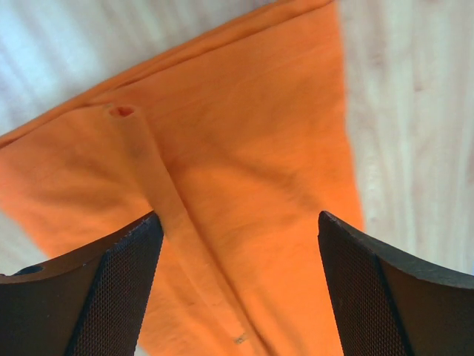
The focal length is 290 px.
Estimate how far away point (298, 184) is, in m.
0.205
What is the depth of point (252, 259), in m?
0.219
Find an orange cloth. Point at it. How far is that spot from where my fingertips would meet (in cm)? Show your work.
Where the fingertips would meet: at (239, 220), depth ≈ 14.9 cm
Orange cloth: at (219, 135), depth ≈ 16.6 cm
Forward = object depth - fingertip depth = 16.6 - 14.9 = 1.7 cm
Right of the fingertips ≈ -1.2 cm
Down from the fingertips ≈ -4.6 cm
Total distance = √(forward² + right² + down²) = √(1.7² + (-1.2)² + (-4.6)²) = 5.0 cm
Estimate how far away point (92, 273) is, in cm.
8.0
